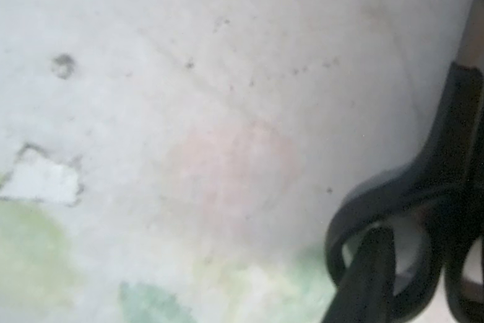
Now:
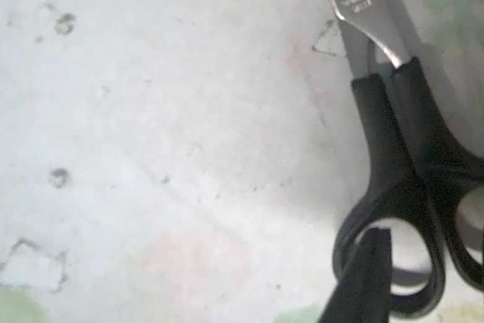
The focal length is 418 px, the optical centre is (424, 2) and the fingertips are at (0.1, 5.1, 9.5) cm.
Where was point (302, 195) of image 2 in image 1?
[351, 78]
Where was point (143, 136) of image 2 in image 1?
[159, 10]
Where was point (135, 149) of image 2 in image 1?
[151, 27]
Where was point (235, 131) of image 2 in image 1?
[268, 0]
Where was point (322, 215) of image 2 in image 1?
[377, 101]
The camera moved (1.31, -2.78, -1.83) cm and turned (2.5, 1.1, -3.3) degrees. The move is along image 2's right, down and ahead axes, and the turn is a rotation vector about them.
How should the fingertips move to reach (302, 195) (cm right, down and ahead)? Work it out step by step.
Same point in image 1: (351, 78)
Lens distortion: small, but non-square pixels can throw off triangulation
Depth by eye: about 10.6 cm
Right of the camera: about -3.1 cm
Down from the camera: about 4.6 cm
From the fingertips = (right, down, depth) - fingertips = (-3.1, 4.6, 10.6) - (0.1, 5.1, 9.5) = (-3.2, -0.5, 1.1) cm
Between the fingers? maybe
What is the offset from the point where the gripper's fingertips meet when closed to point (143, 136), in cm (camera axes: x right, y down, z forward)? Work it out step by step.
Same point in image 1: (159, 10)
Lens distortion: small
Corrected for the turn = (159, 10) rotated by (-2.5, -1.1, 3.3) degrees = (147, 13)
Parallax in y = 13 - 136 = -123 px
Pixels from centre = 13 - 2 = 11 px
Depth = (focal length * move down - pixels from centre * move ahead) / parallax = (418 * (-2.78) - 11 * (-1.83)) / (-123) = (-1162.04 - (-20.13)) / (-123) = -1141.91 / (-123) = 9.3 cm
Right of the camera: about -6.3 cm
Down from the camera: about 2.8 cm
From the fingertips = (right, down, depth) - fingertips = (-6.3, 2.8, 9.3) - (0.1, 5.1, 9.5) = (-6.4, -2.3, -0.2) cm
Between the fingers? no
